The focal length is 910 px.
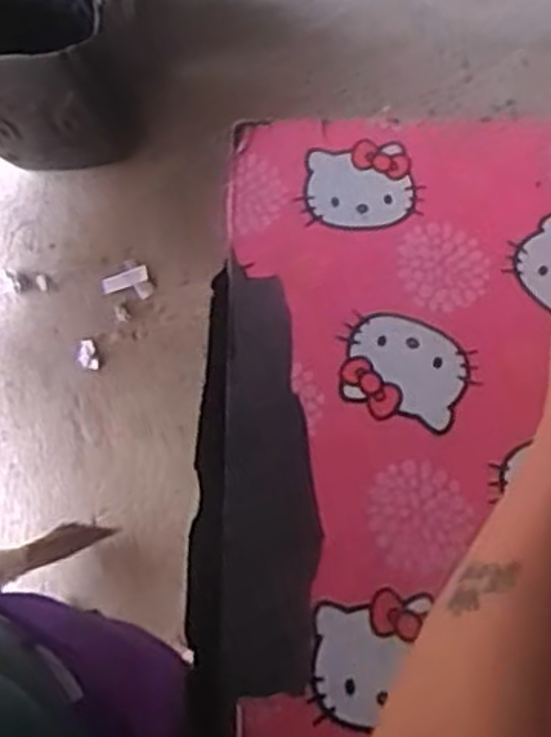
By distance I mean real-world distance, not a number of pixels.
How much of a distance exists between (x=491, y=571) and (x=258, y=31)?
157.0 centimetres

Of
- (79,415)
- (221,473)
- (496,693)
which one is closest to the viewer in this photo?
(496,693)

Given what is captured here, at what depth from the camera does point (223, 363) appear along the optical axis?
63.6 centimetres

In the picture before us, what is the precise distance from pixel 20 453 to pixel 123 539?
237 mm

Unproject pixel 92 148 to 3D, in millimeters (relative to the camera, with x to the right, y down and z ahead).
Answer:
(-356, -428, 1716)

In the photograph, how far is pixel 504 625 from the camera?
0.445 m

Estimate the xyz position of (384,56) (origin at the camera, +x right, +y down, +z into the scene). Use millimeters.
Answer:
(221, -626, 1772)

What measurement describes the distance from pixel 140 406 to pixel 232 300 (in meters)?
0.973

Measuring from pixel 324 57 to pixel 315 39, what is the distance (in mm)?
44

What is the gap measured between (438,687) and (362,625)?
150mm

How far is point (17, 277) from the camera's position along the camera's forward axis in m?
1.665

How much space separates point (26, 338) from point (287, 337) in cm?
109.6

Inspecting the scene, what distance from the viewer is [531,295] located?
0.645 m

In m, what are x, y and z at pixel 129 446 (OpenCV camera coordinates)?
(-0.250, 0.129, 1.576)

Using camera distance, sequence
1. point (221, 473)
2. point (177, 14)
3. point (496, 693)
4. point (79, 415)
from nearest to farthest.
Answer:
point (496, 693), point (221, 473), point (79, 415), point (177, 14)

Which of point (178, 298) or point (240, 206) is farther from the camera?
point (178, 298)

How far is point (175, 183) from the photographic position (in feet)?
5.444

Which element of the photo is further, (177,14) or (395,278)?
(177,14)

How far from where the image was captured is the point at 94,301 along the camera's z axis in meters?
1.636

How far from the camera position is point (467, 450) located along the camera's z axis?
24.25 inches

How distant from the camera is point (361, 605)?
0.590 metres

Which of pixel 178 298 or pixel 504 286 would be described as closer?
pixel 504 286

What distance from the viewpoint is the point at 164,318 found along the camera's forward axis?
162.3cm
